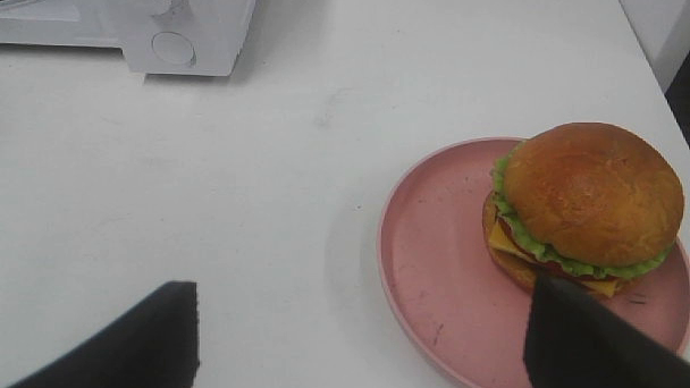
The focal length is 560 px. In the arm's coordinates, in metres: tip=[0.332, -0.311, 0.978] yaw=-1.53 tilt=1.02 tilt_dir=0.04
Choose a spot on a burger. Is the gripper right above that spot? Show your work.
Burger: at (585, 201)
Going straight down, the gripper lands: below the image
Offset right in the image ≈ 0.130 m
Offset up in the image ≈ 0.133 m
Image right, in the arm's axes = (cos(yaw), sin(yaw)) = (cos(-1.53), sin(-1.53)) = (0.041, -0.999)
Image up, in the arm's axes = (-sin(yaw), cos(yaw)) = (0.999, 0.041)
Move = offset right × image right + offset up × image up = 0.130 × (0.041, -0.999) + 0.133 × (0.999, 0.041) = (0.138, -0.124) m
New position = tip + move = (0.332, -0.311) + (0.138, -0.124) = (0.470, -0.435) m
Length of the move = √(0.138² + (-0.124)²) = 0.186 m
Lined up (within 0.02 m)? 0.186 ≥ 0.02, so no
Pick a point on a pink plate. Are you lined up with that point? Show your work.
Pink plate: at (443, 276)
Going straight down, the gripper lands: below the image
Offset right in the image ≈ 0.062 m
Offset up in the image ≈ 0.134 m
Image right, in the arm's axes = (cos(yaw), sin(yaw)) = (cos(-1.53), sin(-1.53)) = (0.041, -0.999)
Image up, in the arm's axes = (-sin(yaw), cos(yaw)) = (0.999, 0.041)
Move = offset right × image right + offset up × image up = 0.062 × (0.041, -0.999) + 0.134 × (0.999, 0.041) = (0.136, -0.056) m
New position = tip + move = (0.332, -0.311) + (0.136, -0.056) = (0.468, -0.367) m
Length of the move = √(0.136² + (-0.056)²) = 0.147 m
Lined up (within 0.02 m)? 0.147 ≥ 0.02, so no
